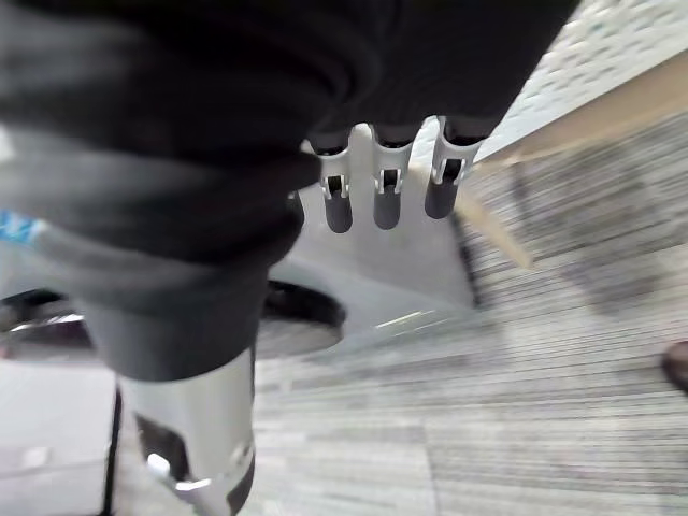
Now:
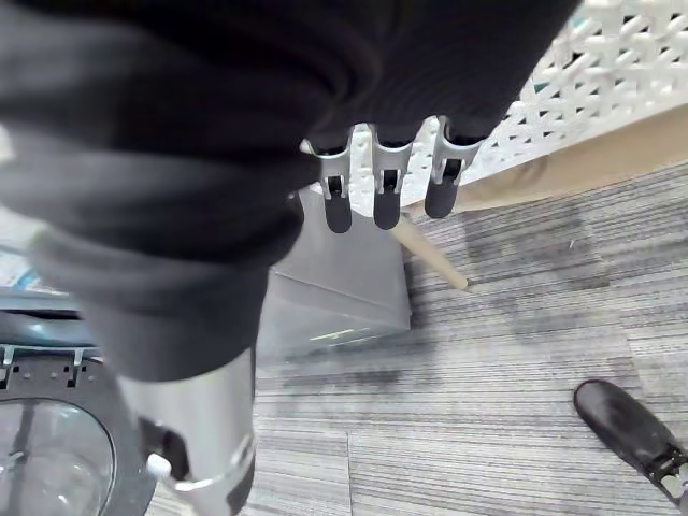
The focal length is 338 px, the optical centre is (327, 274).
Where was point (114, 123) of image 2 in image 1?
on the gripper
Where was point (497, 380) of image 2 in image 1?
[577, 352]
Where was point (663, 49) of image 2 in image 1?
out of view
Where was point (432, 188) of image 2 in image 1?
on the gripper
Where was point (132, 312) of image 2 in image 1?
on the gripper
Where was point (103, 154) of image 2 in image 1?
on the gripper
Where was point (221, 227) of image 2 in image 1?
on the gripper
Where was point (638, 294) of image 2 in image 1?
out of view
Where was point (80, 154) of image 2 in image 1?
on the gripper
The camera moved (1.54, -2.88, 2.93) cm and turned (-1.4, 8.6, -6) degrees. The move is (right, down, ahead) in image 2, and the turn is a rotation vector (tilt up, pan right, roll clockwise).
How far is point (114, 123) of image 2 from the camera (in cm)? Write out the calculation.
Same point in image 1: it moves with the camera, so can't triangulate
Depth by eye ≈ 4.3 cm
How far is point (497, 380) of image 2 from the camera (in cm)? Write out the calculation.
Same point in image 1: (577, 352)
Lens distortion: small
Without the rotation = (577, 352) rotated by (1.4, -8.6, 6) degrees = (497, 358)
Shift in y = 358 − 380 = -22 px
Pixels from centre = 358 − 274 = 84 px
Depth = (focal length × move down − pixels from centre × move ahead) / shift = (338 × (-2.88) − 84 × 2.93) / (-22) = (-973.44 − 246.12) / (-22) = -1219.56 / (-22) = 55.4 cm
